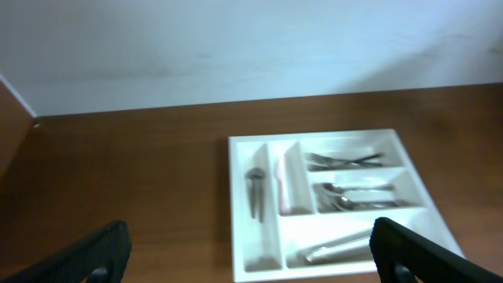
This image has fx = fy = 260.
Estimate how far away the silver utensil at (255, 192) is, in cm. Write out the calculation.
Physical span: about 12.5 cm
Endpoints: (255, 167), (255, 218)
Span in pixels = 218 - 167 = 51 px
Depth = focal length * physical span / span in pixels = 260 * 12.5 / 51 = 63.7 cm
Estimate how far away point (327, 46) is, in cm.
69.3
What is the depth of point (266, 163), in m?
0.635
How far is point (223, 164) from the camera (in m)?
0.657
